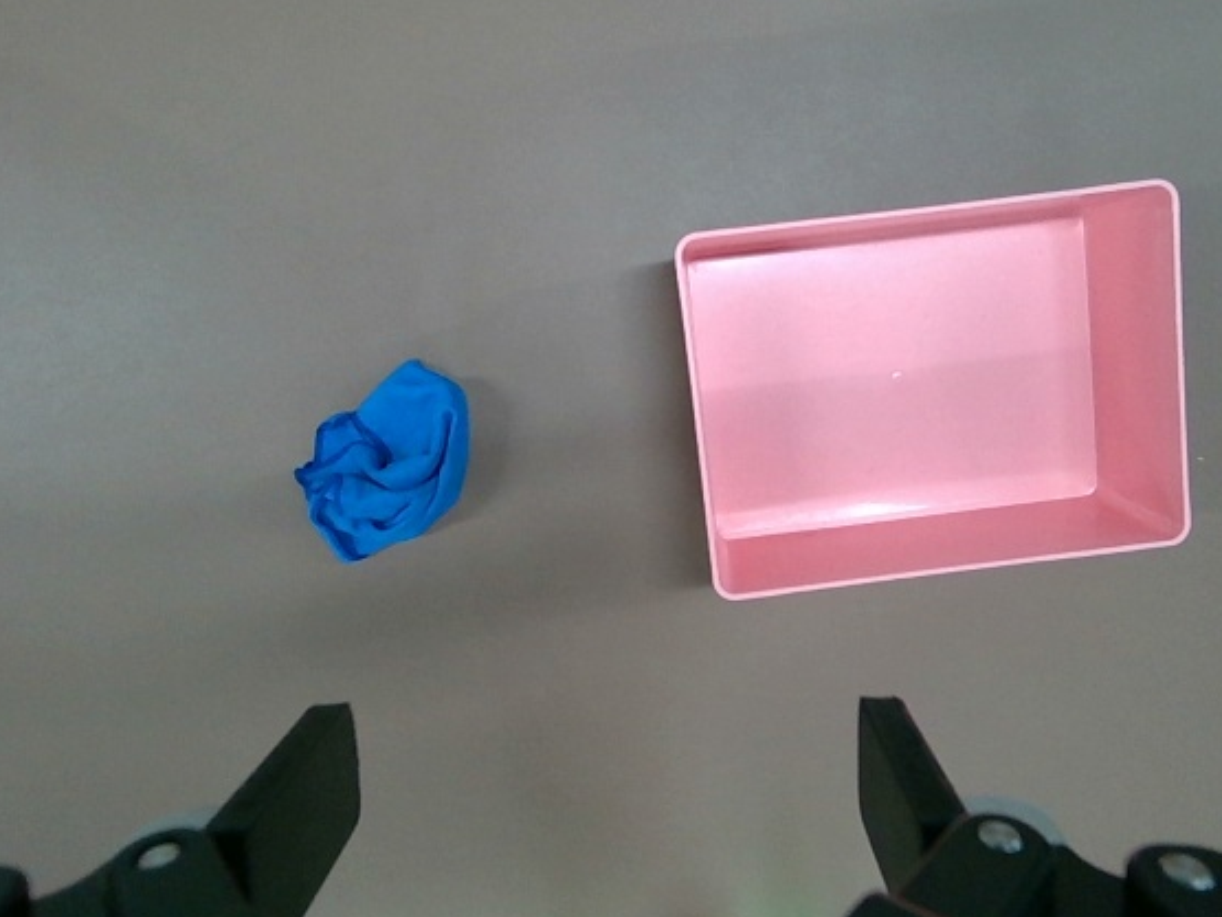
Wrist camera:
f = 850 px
<question>Measure the width of the trash from the image.</question>
<answer>Just about 0.142 m.</answer>
<question>Give me the depth of the pink bin.</question>
<answer>Maybe 0.644 m.</answer>
<question>Measure the straight-line distance from the trash at (390, 456) to the pink bin at (939, 388).</question>
<answer>They're about 0.412 m apart.</answer>
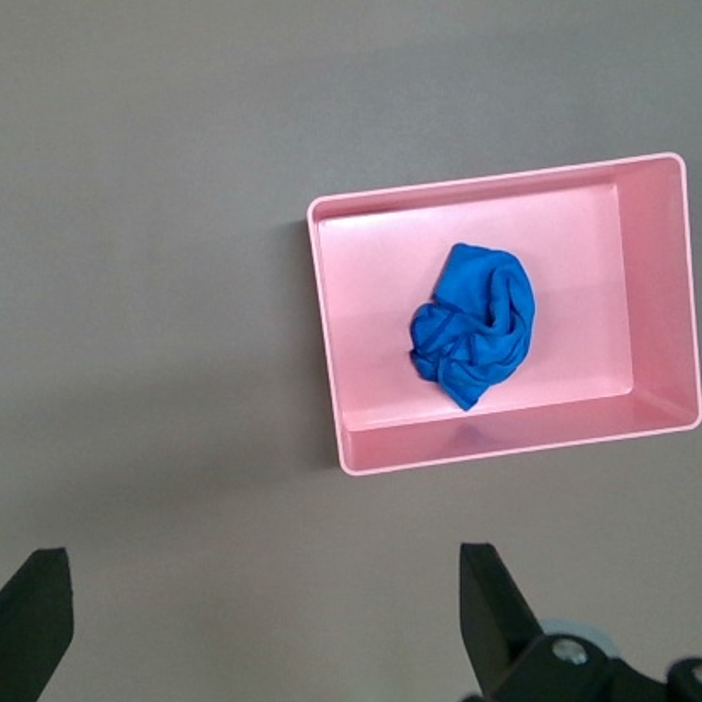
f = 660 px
<question>Measure the width of the cloth from the image.</question>
<answer>Just about 0.102 m.</answer>
<question>Give me the depth of the cloth.</question>
<answer>Maybe 0.620 m.</answer>
<question>Measure the straight-line distance from the cloth at (476, 322) to the bin at (510, 448).</question>
<answer>They're about 0.119 m apart.</answer>
